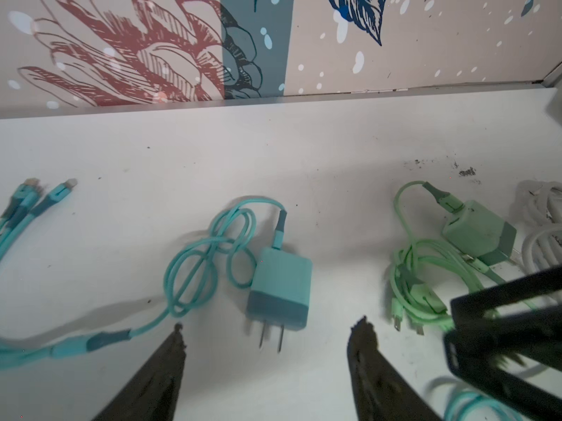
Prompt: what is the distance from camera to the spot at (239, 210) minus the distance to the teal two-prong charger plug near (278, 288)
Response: roughly 52 millimetres

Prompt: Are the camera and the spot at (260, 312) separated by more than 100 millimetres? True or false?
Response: true

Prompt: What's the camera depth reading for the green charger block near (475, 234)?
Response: roughly 223 millimetres

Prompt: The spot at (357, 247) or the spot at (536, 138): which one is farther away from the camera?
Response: the spot at (536, 138)

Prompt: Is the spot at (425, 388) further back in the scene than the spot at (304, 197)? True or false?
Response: false

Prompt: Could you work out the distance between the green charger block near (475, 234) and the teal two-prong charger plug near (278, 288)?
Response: roughly 185 millimetres

